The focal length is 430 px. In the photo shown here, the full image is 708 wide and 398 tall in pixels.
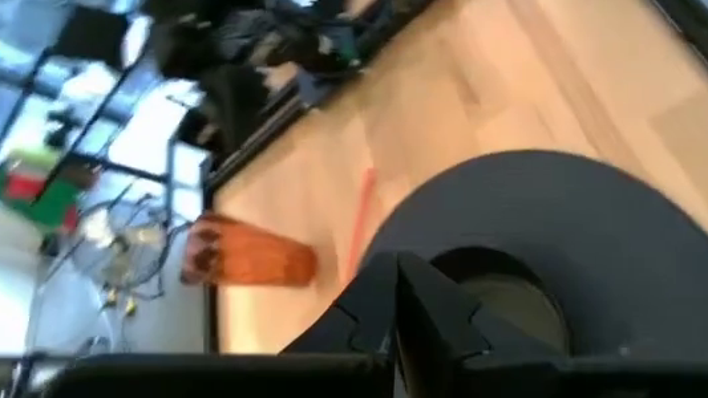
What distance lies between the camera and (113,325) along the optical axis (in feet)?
10.690

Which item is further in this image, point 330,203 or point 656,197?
point 330,203

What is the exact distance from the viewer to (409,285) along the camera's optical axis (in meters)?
0.085

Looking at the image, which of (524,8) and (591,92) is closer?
(591,92)

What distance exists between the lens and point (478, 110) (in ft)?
1.589

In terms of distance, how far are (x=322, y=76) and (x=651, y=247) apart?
0.490 meters

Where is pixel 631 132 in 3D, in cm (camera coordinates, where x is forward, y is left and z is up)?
(37.1, -24.2, 5.9)

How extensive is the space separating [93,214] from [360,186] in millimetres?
2626

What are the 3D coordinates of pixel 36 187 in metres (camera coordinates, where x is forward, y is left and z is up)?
(2.430, 1.810, 0.065)

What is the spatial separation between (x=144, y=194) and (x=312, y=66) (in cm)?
289.3

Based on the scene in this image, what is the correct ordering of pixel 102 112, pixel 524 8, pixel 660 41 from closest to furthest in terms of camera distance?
pixel 660 41 < pixel 524 8 < pixel 102 112

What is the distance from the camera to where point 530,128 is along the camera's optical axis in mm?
436

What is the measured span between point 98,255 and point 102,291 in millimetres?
1104

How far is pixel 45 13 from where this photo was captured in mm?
2767

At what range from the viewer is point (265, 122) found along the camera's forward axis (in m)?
0.772

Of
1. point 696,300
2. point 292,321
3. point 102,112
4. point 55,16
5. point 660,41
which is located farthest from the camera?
point 55,16

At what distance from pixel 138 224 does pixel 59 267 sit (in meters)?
2.475

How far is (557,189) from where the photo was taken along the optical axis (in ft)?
1.299

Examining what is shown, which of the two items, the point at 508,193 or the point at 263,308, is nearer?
the point at 508,193

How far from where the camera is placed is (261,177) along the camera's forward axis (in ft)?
2.485

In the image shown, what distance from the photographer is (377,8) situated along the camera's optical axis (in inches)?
24.72

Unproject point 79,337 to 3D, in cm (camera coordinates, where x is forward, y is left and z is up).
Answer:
(365.7, 235.7, -118.9)

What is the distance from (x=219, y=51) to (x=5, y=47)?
361.3 centimetres
